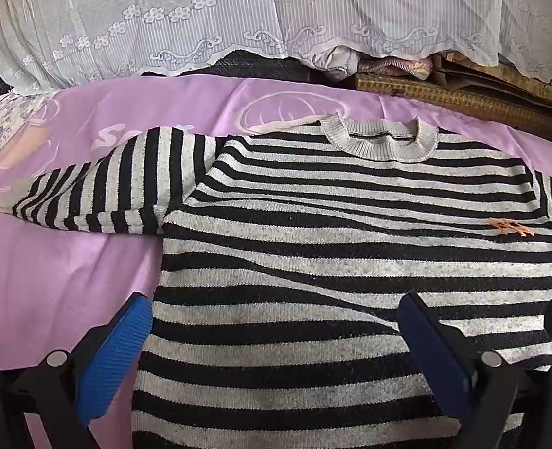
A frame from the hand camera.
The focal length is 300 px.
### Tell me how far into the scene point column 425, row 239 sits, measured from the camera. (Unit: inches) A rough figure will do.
9in

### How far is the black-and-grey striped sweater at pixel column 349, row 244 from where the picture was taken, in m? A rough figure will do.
0.24m

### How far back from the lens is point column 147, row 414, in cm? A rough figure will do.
15cm

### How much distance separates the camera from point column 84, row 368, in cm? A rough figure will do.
6cm

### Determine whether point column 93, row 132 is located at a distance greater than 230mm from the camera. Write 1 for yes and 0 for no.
1

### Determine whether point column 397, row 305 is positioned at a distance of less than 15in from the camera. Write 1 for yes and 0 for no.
1

